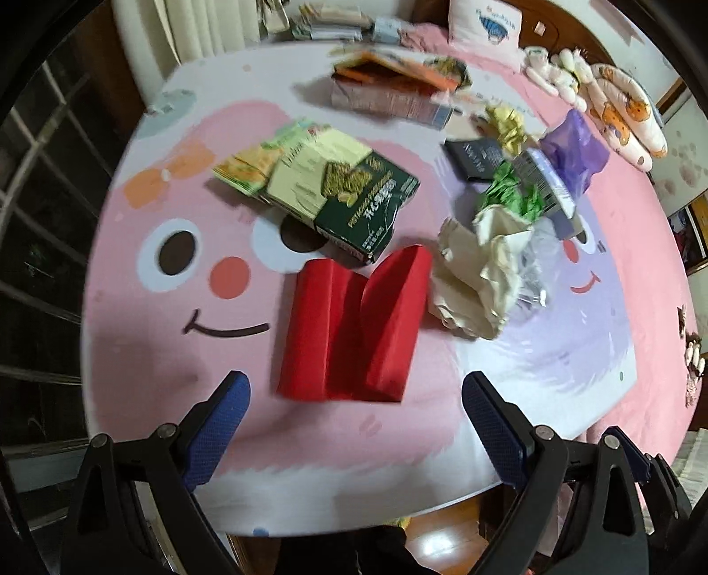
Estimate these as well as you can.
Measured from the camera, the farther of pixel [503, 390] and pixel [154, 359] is pixel [503, 390].
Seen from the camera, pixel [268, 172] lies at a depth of 20.2 cm.
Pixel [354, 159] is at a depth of 19.9 cm.
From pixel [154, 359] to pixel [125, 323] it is 4.7 cm.
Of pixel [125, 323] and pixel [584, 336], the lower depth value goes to pixel [125, 323].
